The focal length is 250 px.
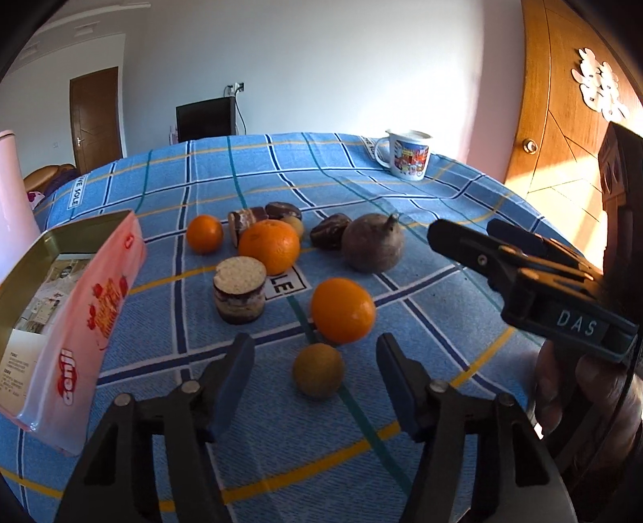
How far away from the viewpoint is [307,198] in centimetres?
31.8

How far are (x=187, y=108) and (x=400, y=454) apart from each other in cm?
218.5

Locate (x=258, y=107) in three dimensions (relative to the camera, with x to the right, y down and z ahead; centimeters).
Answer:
(-41.2, -103.7, 138.1)

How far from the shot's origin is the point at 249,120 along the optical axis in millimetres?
1471

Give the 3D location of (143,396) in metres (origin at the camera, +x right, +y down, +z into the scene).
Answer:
(-0.095, 0.071, 0.091)

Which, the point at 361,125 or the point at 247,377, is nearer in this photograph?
the point at 247,377

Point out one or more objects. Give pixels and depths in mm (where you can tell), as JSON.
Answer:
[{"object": "counter", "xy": [462, 192], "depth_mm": 404}, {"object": "mug", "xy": [407, 158], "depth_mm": 432}, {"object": "tin", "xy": [79, 305]}]

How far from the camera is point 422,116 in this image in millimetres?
965

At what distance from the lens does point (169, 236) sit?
0.718ft

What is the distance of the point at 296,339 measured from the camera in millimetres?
138

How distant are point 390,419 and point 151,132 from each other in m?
3.429

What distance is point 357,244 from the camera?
179 millimetres

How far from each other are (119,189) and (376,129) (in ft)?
3.836

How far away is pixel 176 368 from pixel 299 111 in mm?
1503

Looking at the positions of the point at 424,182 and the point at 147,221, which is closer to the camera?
the point at 147,221

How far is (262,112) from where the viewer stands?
4.570 ft

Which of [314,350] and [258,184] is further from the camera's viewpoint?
[258,184]

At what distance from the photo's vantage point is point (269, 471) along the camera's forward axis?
0.075m
